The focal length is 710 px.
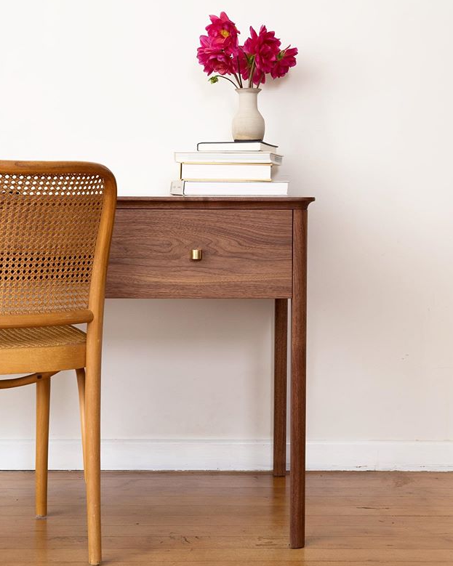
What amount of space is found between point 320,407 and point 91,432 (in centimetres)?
90

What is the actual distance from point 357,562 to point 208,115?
4.27 feet

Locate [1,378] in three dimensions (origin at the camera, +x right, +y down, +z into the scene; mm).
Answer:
(-681, 290, 2137)

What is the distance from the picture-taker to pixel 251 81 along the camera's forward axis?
196cm

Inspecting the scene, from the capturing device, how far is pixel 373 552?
160 centimetres

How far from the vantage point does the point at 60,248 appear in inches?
56.2

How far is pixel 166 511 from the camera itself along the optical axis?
71.9 inches

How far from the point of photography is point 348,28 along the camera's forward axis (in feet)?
6.93

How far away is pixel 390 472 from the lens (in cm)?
215

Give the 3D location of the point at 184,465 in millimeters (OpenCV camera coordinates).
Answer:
(-129, 556, 2155)

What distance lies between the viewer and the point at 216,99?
83.4 inches

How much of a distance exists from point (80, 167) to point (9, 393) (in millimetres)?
1045

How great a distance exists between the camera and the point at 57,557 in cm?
156

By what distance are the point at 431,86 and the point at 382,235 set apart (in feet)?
1.54

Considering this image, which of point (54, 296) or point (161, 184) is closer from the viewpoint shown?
point (54, 296)

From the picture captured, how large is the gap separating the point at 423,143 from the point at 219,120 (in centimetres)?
62

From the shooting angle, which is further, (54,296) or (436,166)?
(436,166)

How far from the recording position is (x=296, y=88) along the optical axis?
6.97 ft

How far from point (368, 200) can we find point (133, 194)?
28.0 inches

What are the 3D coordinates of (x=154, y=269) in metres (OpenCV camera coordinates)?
(-0.16, -0.03, 1.60)

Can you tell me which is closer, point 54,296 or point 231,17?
point 54,296
